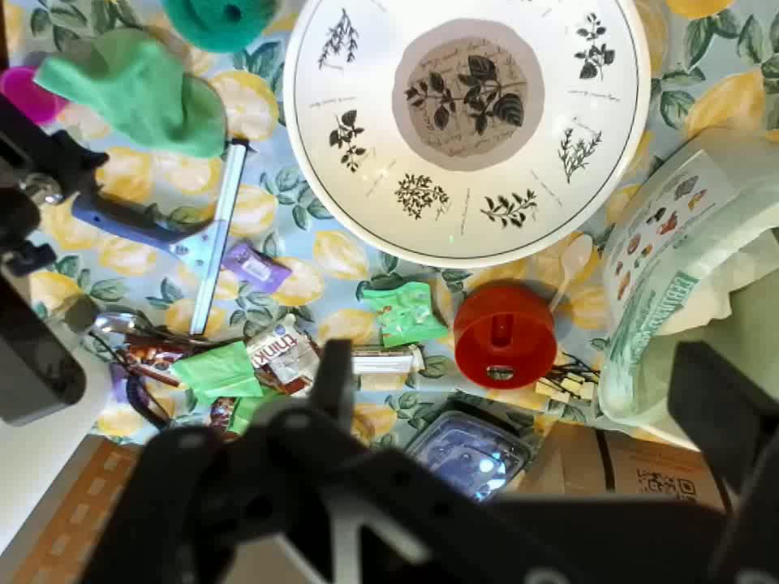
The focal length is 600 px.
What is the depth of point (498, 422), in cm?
86.5
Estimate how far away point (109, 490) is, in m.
1.430
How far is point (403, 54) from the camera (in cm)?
58.4
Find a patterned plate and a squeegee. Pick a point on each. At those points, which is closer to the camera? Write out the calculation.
Patterned plate: at (369, 187), depth ≈ 64.7 cm
Squeegee: at (220, 235), depth ≈ 73.0 cm
Depths: 64.7 < 73.0
Answer: patterned plate
